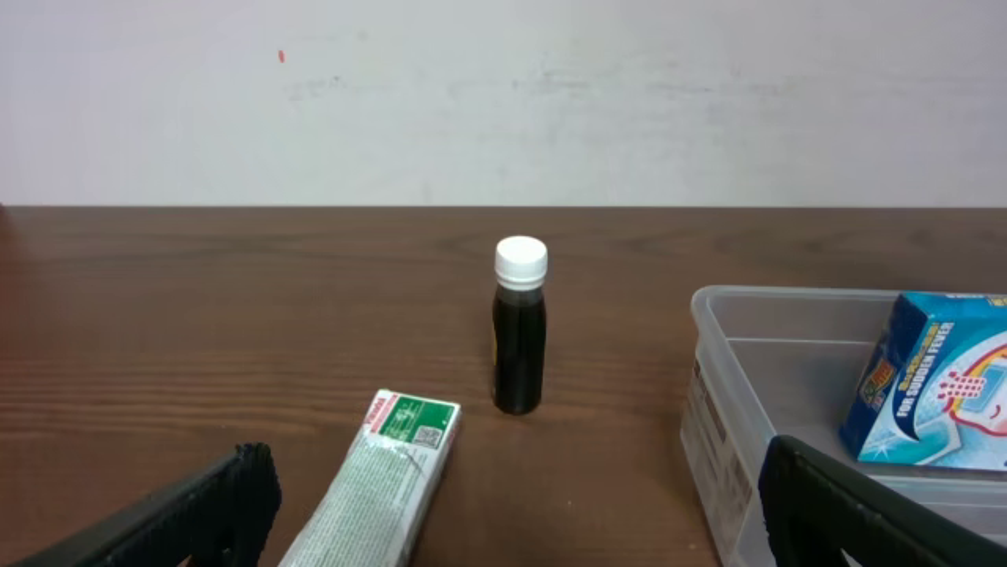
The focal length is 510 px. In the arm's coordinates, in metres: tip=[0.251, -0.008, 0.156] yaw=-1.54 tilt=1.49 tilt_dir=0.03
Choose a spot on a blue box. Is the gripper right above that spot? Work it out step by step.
Blue box: at (929, 410)
Spot straight below the gripper: below the picture
Error right in the picture ≈ 0.237 m
Error up in the picture ≈ 0.140 m
Picture right, in the arm's axes = (cos(yaw), sin(yaw)) = (cos(-1.54), sin(-1.54)) = (0.031, -1.000)
Picture up, in the arm's axes = (-sin(yaw), cos(yaw)) = (1.000, 0.031)
Move = error right × picture right + error up × picture up = 0.237 × (0.031, -1.000) + 0.140 × (1.000, 0.031) = (0.147, -0.233) m
New position = tip + move = (0.251, -0.008) + (0.147, -0.233) = (0.398, -0.241) m
Length of the move = √(0.147² + (-0.233)²) = 0.275 m
Lined up (within 0.02 m)? 0.275 ≥ 0.02, so no
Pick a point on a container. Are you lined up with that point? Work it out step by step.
Container: at (789, 337)
Spot straight below the gripper: below the picture
Error right in the picture ≈ 0.165 m
Error up in the picture ≈ 0.172 m
Picture right, in the arm's axes = (cos(yaw), sin(yaw)) = (cos(-1.54), sin(-1.54)) = (0.031, -1.000)
Picture up, in the arm's axes = (-sin(yaw), cos(yaw)) = (1.000, 0.031)
Move = error right × picture right + error up × picture up = 0.165 × (0.031, -1.000) + 0.172 × (1.000, 0.031) = (0.177, -0.160) m
New position = tip + move = (0.251, -0.008) + (0.177, -0.160) = (0.428, -0.168) m
Length of the move = √(0.177² + (-0.160)²) = 0.239 m
Lined up (within 0.02 m)? 0.239 ≥ 0.02, so no
